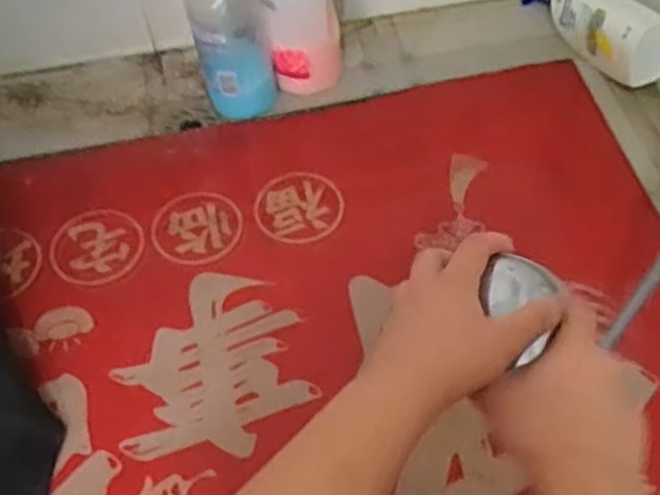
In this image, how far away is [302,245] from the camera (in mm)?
857

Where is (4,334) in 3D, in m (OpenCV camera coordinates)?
(-0.339, 0.094, 0.790)

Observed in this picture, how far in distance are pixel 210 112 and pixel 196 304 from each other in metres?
0.299

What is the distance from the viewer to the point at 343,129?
3.402 feet

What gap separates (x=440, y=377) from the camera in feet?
1.110

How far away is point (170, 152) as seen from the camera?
3.258ft

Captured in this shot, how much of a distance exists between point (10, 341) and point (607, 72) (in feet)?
2.677

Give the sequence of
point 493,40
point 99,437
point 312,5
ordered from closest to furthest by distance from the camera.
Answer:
point 99,437 < point 312,5 < point 493,40

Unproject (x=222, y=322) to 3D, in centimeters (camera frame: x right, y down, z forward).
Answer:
(-11.6, 8.3, 80.8)

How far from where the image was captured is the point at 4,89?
41.78 inches

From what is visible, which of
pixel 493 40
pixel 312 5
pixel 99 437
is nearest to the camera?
pixel 99 437

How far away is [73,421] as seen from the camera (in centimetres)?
75.4

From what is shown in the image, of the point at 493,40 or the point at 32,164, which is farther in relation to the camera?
the point at 493,40

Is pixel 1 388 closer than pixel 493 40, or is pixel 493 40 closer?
pixel 1 388

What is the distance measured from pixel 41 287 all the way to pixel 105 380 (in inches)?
5.96

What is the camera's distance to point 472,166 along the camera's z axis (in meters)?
0.902

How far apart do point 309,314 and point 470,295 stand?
1.384 feet

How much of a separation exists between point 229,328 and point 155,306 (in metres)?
0.091

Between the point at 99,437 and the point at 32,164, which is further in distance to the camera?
the point at 32,164

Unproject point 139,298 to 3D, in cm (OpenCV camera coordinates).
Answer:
(-21.1, 5.9, 83.9)

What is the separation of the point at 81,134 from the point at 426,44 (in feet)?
1.620

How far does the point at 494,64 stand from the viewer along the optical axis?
3.455ft

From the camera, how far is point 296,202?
2.984 ft
